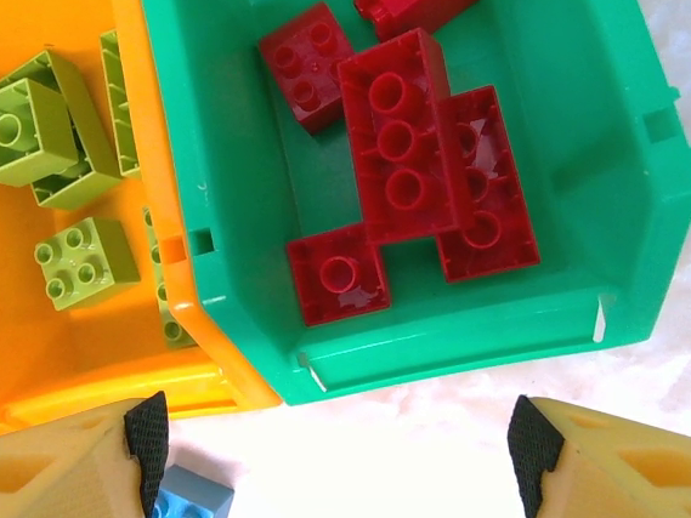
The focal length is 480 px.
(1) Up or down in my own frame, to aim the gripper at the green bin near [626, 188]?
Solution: up
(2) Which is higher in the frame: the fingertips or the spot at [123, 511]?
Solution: the fingertips
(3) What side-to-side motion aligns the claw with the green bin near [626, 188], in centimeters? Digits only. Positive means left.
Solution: -7.0
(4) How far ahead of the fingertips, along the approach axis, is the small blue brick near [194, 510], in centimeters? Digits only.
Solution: 5.5
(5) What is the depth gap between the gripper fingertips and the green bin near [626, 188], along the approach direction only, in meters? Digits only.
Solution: 0.040
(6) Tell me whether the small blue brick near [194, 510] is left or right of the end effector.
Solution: left
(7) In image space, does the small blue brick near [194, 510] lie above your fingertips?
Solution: no
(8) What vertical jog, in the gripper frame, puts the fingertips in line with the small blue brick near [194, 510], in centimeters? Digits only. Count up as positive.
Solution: -10.7
